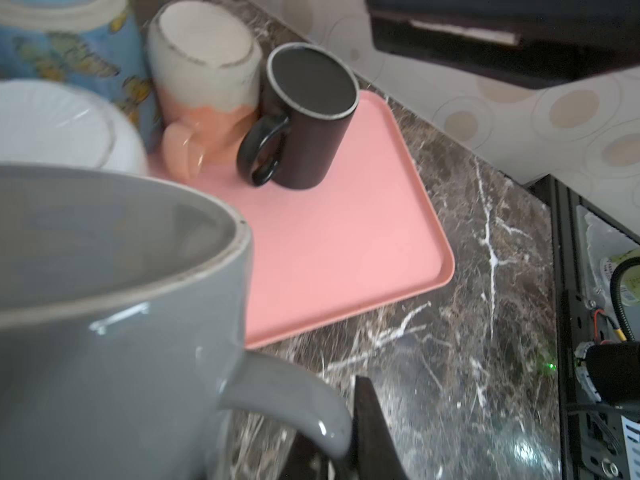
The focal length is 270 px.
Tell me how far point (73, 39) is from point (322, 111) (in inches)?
5.94

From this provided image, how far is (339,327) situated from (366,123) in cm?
25.6

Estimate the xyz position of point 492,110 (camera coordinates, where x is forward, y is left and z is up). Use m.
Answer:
(0.426, -0.289, 0.202)

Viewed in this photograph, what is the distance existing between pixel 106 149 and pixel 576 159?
0.619 m

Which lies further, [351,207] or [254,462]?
[351,207]

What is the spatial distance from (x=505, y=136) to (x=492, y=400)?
0.400 m

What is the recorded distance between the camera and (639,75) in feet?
1.050

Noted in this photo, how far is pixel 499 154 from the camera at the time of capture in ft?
1.549

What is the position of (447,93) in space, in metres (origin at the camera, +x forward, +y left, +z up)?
(0.437, -0.218, 0.232)

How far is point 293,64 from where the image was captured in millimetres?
224

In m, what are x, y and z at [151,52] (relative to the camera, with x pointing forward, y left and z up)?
(0.203, 0.120, 0.126)

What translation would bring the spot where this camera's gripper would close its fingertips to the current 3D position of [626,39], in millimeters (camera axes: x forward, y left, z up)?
(-43, -58, 90)

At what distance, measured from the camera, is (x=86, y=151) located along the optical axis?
0.526 ft

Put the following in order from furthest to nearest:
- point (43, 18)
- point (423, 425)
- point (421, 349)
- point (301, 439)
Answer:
point (421, 349) > point (423, 425) > point (43, 18) > point (301, 439)

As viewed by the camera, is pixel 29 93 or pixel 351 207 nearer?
pixel 29 93

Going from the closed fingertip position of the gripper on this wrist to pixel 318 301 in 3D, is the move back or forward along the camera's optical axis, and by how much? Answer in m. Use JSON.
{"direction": "forward", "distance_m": 0.160}

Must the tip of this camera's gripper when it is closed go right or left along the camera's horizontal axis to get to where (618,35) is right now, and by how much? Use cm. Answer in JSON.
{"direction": "right", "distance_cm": 5.6}

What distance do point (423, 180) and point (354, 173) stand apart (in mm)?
105

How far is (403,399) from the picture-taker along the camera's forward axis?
242 mm

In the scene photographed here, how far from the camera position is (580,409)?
0.277 metres

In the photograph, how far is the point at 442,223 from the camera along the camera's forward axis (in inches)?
13.33

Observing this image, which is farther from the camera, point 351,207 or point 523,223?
point 523,223

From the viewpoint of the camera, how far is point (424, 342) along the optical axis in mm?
269

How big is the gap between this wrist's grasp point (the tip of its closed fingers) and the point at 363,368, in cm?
16.5

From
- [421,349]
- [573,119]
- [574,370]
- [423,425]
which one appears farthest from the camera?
[573,119]

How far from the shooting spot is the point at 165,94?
22.0 cm

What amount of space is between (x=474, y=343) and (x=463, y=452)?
9.8 centimetres
